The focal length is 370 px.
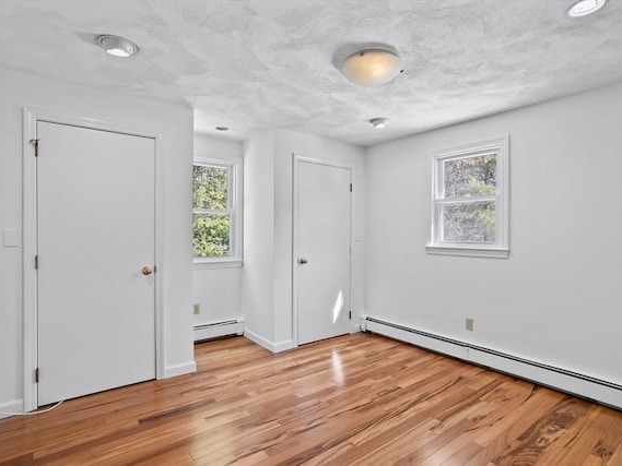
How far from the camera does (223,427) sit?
2362 millimetres

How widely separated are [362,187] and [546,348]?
2547mm

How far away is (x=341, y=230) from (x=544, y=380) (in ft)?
7.91

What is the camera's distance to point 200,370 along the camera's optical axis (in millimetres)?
3289

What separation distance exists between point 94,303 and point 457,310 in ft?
10.6

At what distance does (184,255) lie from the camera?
318 centimetres

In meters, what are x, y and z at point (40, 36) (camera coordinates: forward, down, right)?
(2.02, -1.08, -1.48)

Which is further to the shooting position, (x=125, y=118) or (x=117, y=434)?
(x=125, y=118)

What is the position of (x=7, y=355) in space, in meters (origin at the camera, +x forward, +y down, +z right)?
(2.45, 0.82, -2.03)

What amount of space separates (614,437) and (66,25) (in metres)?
3.93

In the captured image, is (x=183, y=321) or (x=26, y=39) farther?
(x=183, y=321)

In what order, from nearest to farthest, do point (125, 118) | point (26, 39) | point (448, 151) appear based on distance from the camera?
point (26, 39), point (125, 118), point (448, 151)

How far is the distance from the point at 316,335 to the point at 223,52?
3040 millimetres

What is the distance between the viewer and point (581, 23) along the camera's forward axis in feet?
6.14

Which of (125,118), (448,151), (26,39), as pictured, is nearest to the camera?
(26,39)

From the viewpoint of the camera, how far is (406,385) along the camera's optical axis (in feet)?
9.84

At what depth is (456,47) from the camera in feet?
6.97

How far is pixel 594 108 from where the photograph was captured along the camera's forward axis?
8.94 feet

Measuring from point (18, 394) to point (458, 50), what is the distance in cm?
360

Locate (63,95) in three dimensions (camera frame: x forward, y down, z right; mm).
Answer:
(2639, -991, -1777)

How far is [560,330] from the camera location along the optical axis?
2925 millimetres

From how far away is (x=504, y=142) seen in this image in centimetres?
326

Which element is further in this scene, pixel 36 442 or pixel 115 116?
pixel 115 116
